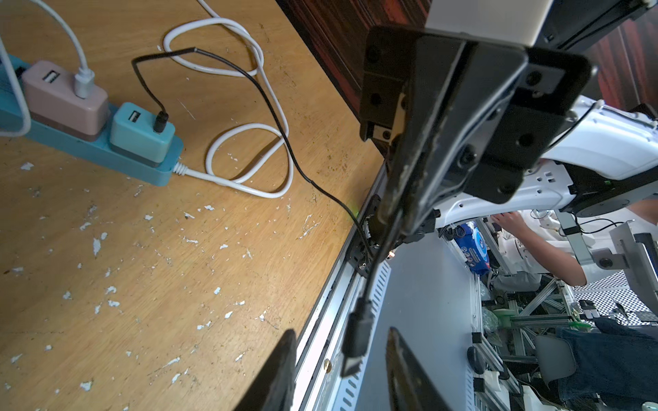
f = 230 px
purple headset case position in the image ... not visible
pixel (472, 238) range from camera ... 32.0 in
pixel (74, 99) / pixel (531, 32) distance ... 11.6 in
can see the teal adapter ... true
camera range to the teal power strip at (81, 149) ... 8.4 in
